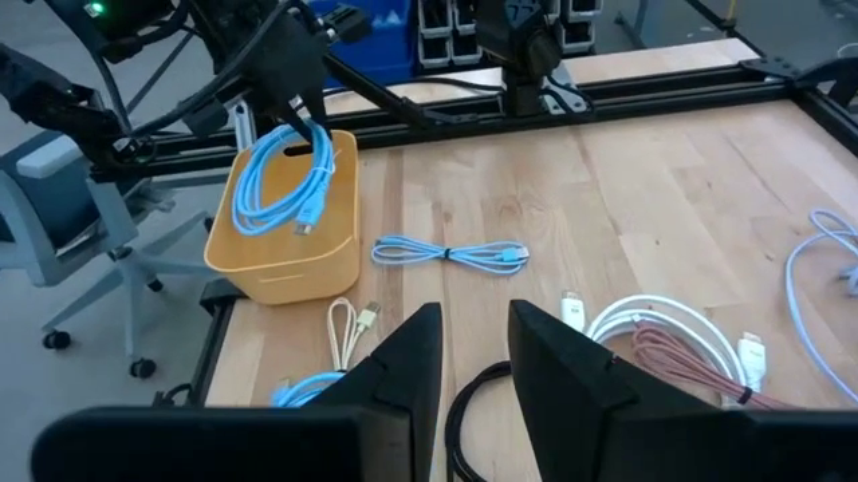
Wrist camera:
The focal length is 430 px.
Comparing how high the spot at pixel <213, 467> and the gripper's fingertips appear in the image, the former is lower.
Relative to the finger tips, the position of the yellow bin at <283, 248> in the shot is higher.
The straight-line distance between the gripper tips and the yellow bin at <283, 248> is 44 cm.
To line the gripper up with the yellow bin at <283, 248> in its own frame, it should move 19 cm left and 13 cm down.
